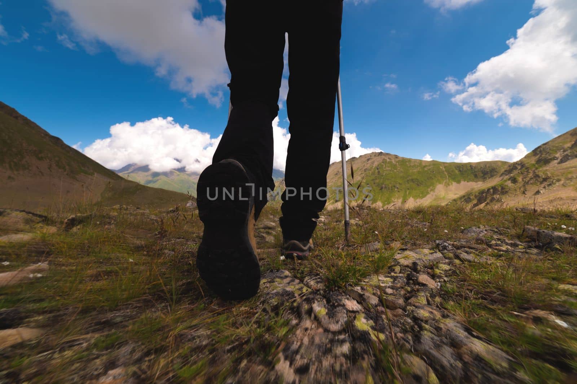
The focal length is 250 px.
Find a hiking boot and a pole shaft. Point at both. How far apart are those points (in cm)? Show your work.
Hiking boot: pixel (227, 230), depth ~ 54.3 cm
Pole shaft: pixel (343, 163), depth ~ 117.9 cm
Difference across the image ~ 44.7 cm
Depth difference = 117.9 - 54.3 = 63.6 cm
Straight-line distance = sqrt(difference across the image**2 + depth difference**2) = sqrt(44.7**2 + 63.6**2) = 77.7 cm
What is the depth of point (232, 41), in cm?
69.3
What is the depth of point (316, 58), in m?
0.752
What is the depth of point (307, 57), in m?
0.753
